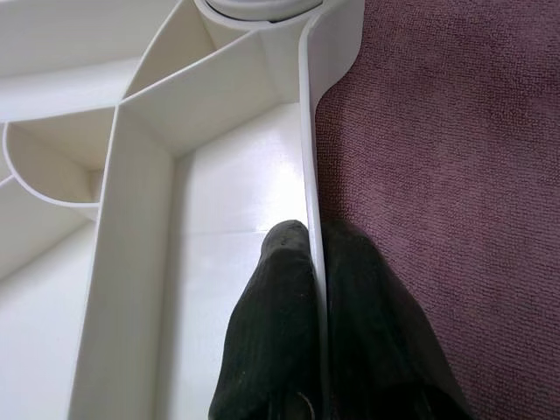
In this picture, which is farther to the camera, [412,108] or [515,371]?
[412,108]

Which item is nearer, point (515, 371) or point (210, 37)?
point (515, 371)

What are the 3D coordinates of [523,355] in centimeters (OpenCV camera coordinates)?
(7.1, 4.3, 10.4)

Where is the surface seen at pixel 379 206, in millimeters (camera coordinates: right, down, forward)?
(37, -1, 136)

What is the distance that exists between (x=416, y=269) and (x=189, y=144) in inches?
4.22

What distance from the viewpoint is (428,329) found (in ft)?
0.202

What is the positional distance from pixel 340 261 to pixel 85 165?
0.146 meters

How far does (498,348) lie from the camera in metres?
0.107

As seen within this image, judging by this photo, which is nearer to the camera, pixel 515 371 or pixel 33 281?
pixel 515 371

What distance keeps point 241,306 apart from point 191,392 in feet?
0.258

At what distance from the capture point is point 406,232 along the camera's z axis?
0.424 feet

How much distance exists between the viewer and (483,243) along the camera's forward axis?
0.120m

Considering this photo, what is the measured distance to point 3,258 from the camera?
0.543 ft

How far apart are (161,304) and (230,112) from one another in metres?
0.083

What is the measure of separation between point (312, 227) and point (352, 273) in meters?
0.016

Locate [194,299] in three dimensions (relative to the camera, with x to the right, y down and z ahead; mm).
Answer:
(-34, 34, 136)

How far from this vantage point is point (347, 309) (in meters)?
0.062

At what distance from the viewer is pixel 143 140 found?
143mm

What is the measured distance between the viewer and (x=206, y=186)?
0.504 ft

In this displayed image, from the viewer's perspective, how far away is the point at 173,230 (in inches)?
5.92
